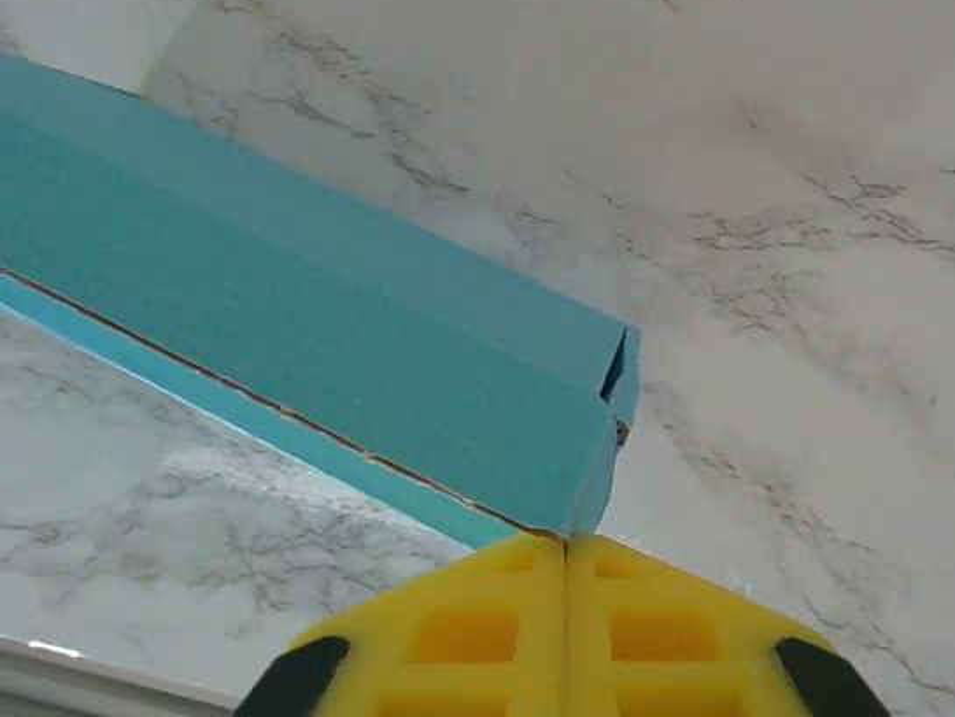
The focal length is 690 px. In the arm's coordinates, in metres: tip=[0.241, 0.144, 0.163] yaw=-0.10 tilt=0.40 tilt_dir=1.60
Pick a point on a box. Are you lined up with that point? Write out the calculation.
Box: at (388, 356)
Spot straight below the gripper: (590, 389)
Error right in the image ≈ -0.030 m
Error up in the image ≈ 0.027 m
Image right, in the arm's axes = (cos(yaw), sin(yaw)) = (cos(-0.10), sin(-0.10)) = (0.995, -0.100)
Image up, in the arm's axes = (-sin(yaw), cos(yaw)) = (0.100, 0.995)
Move = error right × image right + error up × image up = -0.030 × (0.995, -0.100) + 0.027 × (0.100, 0.995) = (-0.027, 0.030) m
New position = tip + move = (0.241, 0.144) + (-0.027, 0.030) = (0.214, 0.174) m
Length of the move = √((-0.027)² + 0.030²) = 0.040 m
Lined up (within 0.02 m)? 0.040 ≥ 0.02, so no
